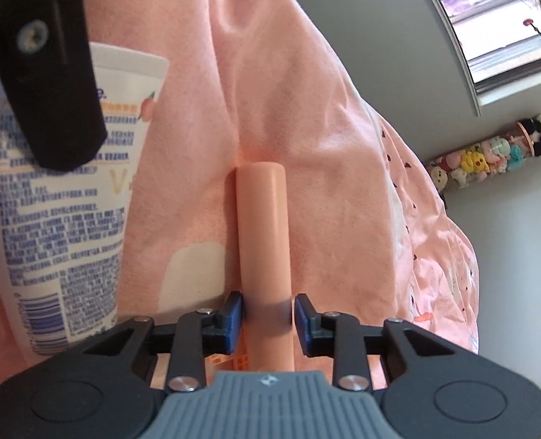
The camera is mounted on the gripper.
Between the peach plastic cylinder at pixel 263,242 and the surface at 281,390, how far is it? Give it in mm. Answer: 77
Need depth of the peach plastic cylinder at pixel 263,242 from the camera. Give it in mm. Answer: 125
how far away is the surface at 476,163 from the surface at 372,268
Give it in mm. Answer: 1949
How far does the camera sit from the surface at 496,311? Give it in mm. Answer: 1397
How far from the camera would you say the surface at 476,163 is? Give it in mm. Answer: 1579
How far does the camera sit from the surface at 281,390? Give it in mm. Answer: 52
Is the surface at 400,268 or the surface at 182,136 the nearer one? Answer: surface at 182,136
